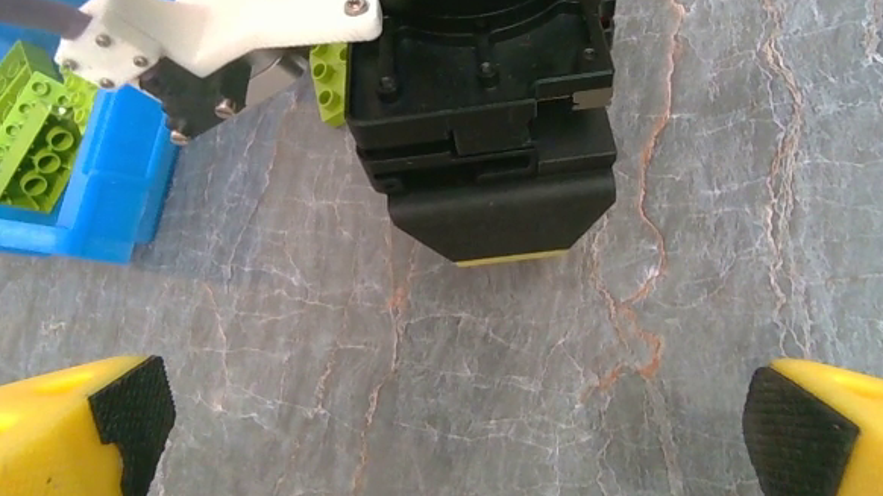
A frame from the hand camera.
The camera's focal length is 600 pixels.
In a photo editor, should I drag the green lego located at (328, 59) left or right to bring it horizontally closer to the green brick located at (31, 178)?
Left.
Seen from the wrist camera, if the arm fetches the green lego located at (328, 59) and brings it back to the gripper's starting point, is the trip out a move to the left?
Yes.
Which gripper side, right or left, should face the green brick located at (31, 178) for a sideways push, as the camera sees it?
Left.
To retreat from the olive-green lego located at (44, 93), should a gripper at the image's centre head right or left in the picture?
Right.
